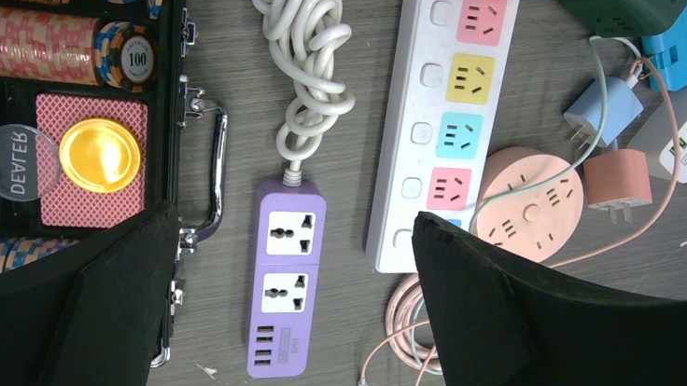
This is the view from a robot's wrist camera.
Input: Moving the center of a region of interest from the light blue plug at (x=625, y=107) over to the purple power strip, is the horizontal move to the left or right?
Output: Left.
Input: For a viewer looking at a mirror reflection of this photo, which item sits on the left-hand side, the light blue plug or the purple power strip?
Output: The light blue plug.
